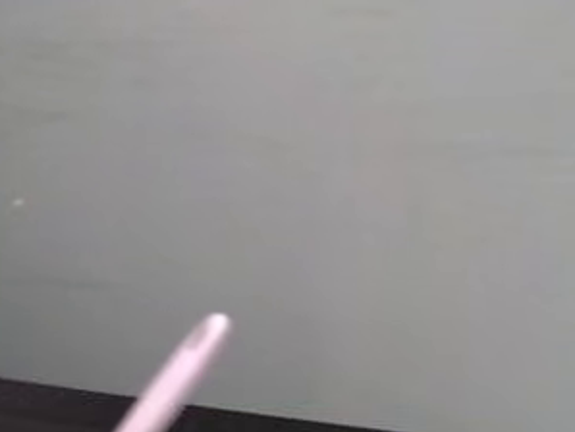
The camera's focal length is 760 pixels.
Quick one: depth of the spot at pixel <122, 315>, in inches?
I'd estimate 33.2 inches.
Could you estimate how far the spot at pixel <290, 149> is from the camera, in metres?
Its depth is about 0.781 metres.
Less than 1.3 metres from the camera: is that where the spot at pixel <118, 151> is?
Yes
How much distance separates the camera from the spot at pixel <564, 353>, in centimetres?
About 83.6 centimetres from the camera.
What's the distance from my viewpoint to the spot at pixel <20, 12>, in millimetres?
Looks like 752 millimetres.
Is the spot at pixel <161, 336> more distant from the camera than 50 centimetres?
Yes
